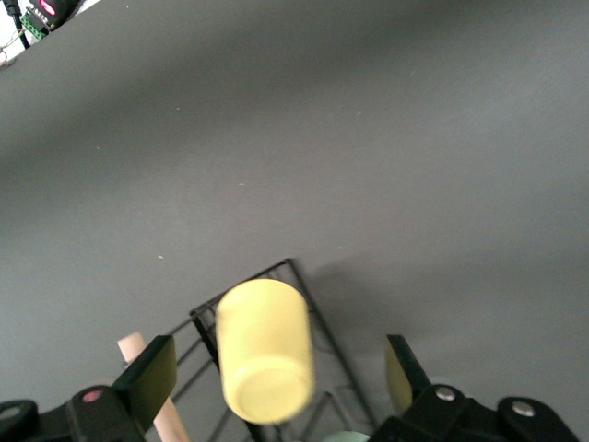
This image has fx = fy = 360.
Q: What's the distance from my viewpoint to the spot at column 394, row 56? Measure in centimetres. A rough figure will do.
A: 34 centimetres
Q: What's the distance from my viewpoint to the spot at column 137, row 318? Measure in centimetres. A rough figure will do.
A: 42 centimetres
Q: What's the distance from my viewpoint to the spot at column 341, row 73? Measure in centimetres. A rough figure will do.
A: 35 centimetres
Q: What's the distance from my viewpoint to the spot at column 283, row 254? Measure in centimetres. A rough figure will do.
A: 37 centimetres
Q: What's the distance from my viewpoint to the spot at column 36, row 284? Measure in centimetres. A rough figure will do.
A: 45 centimetres
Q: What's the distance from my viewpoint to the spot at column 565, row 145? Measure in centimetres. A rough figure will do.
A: 31 centimetres
